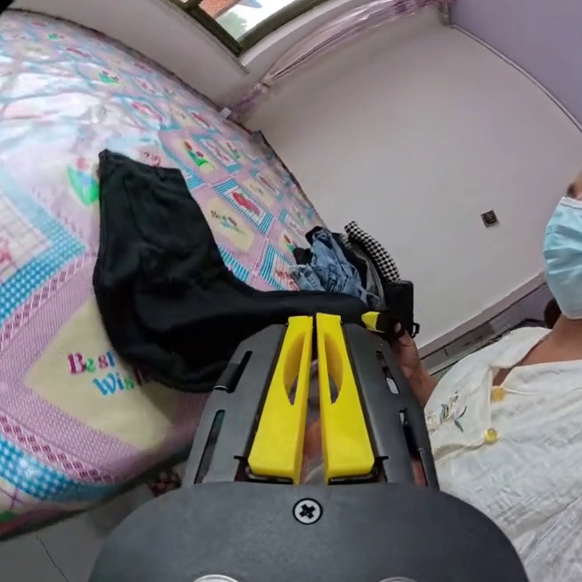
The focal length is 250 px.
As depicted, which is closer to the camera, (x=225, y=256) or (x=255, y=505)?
(x=255, y=505)

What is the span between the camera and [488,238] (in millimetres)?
1158

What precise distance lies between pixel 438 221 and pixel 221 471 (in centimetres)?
161.9

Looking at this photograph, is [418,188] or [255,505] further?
[418,188]

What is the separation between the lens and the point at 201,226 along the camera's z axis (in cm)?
51.0

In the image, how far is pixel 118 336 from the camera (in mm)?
260

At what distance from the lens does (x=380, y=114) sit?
146.7 centimetres

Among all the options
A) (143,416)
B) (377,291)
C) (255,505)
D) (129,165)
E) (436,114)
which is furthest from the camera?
(436,114)

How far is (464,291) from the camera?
1229 millimetres

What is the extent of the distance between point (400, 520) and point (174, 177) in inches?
26.59

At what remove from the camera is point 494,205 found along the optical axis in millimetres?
1133

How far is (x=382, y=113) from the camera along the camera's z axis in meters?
1.456

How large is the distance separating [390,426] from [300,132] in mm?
2149

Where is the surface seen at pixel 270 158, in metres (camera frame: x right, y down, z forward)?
(-0.174, -1.033, 1.809)

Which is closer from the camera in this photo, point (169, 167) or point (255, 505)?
point (255, 505)

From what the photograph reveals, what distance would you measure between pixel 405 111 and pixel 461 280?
4.014 ft

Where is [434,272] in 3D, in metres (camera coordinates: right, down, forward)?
(0.847, -0.129, 1.317)

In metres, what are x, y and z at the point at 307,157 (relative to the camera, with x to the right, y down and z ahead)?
(0.107, -1.013, 1.750)

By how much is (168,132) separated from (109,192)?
1.724 feet

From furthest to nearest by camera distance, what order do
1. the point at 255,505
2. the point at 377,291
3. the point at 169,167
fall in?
1. the point at 377,291
2. the point at 169,167
3. the point at 255,505

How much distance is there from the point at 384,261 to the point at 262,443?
1029 millimetres

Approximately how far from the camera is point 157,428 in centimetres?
24.1

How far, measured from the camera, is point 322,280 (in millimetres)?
825
